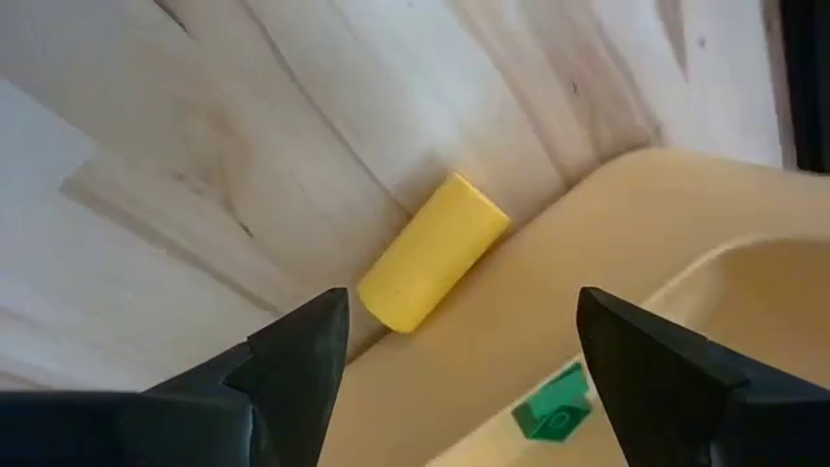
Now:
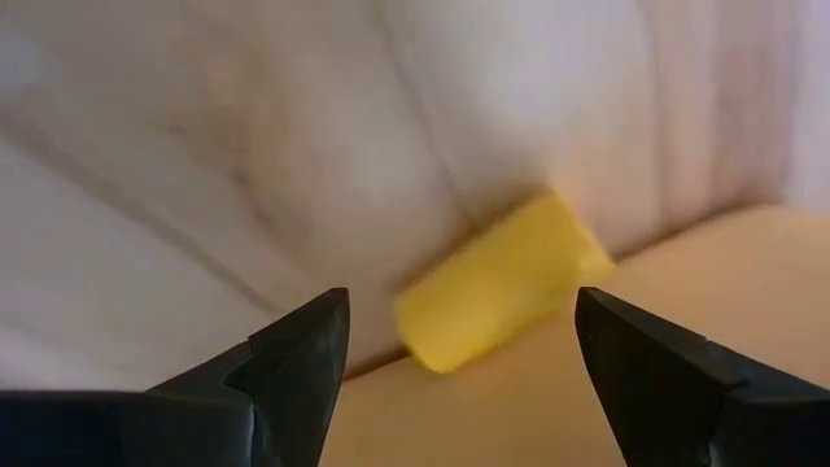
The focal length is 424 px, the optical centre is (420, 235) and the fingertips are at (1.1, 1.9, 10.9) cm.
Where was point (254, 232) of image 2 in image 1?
[243, 245]
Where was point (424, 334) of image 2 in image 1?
[387, 303]
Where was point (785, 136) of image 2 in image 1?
[639, 103]
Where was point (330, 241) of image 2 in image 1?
[299, 242]
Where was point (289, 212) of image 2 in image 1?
[265, 223]
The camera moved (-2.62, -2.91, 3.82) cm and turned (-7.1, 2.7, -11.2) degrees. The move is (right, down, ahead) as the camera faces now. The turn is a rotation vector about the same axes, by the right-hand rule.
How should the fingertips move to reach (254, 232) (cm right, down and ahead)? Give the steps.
Match in image 1: (243, 245)
Lens distortion: small
Without the rotation = (243, 245) rotated by (7.1, -2.7, 11.2) degrees = (224, 155)
Disparity in y = 155 − 232 = -77 px
Pixels from centre = 155 − 235 = -80 px
Depth = (focal length × move down − pixels from centre × move ahead) ÷ disparity = (424 × (-2.91) − (-80) × 3.82) ÷ (-77) = (-1233.84 − (-305.6)) ÷ (-77) = -928.24 ÷ (-77) = 12.1 cm
Right of the camera = (x − centre x) × depth ÷ focal length = (254 − 420) × 12.1 ÷ 424 = -4.7 cm
Down from the camera = (y − centre y) × depth ÷ focal length = (232 − 235) × 12.1 ÷ 424 = -0.1 cm
From the fingertips = (right, down, depth) − fingertips = (-4.7, -0.1, 12.1) − (1.1, 1.9, 10.9) = (-5.8, -2.0, 1.2) cm
Would the fingertips close on that exact spot? no
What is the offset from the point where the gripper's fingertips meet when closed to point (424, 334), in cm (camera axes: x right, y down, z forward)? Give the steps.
Match in image 1: (387, 303)
Lens distortion: small
Without the rotation = (387, 303) rotated by (7.1, -2.7, 11.2) degrees = (360, 241)
Disparity in y = 241 − 334 = -93 px
Pixels from centre = 241 − 235 = 6 px
Depth = (focal length × move down − pixels from centre × move ahead) ÷ disparity = (424 × (-2.91) − 6 × 3.82) ÷ (-93) = (-1233.84 − 22.92) ÷ (-93) = -1256.76 ÷ (-93) = 13.5 cm
Right of the camera = (x − centre x) × depth ÷ focal length = (424 − 420) × 13.5 ÷ 424 = 0.1 cm
Down from the camera = (y − centre y) × depth ÷ focal length = (334 − 235) × 13.5 ÷ 424 = 3.2 cm
From the fingertips = (right, down, depth) − fingertips = (0.1, 3.2, 13.5) − (1.1, 1.9, 10.9) = (-1.0, 1.3, 2.6) cm
Would the fingertips close on that exact spot? no
